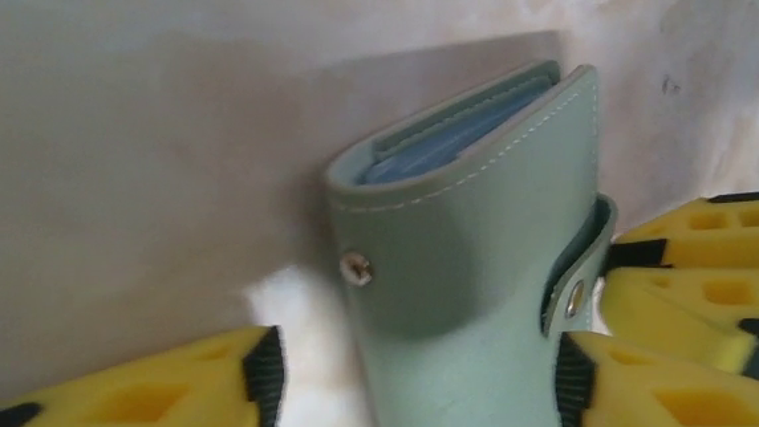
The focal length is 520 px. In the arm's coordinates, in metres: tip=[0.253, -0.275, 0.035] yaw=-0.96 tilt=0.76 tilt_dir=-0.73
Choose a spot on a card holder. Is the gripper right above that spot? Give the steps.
Card holder: at (465, 280)
Where the gripper would land: (405, 343)
Gap right in the image ≈ 0.010 m
Gap up in the image ≈ 0.011 m
Image right, in the arm's axes = (cos(yaw), sin(yaw)) = (cos(-0.96), sin(-0.96)) = (0.574, -0.819)
Image up, in the arm's axes = (-sin(yaw), cos(yaw)) = (0.819, 0.574)
Move = gap right × image right + gap up × image up = 0.010 × (0.574, -0.819) + 0.011 × (0.819, 0.574) = (0.015, -0.002) m
Target = tip + move = (0.253, -0.275) + (0.015, -0.002) = (0.268, -0.277) m
Length of the move = √(0.015² + (-0.002)²) = 0.015 m
Lined up (within 0.02 m)? 0.015 < 0.02, so yes
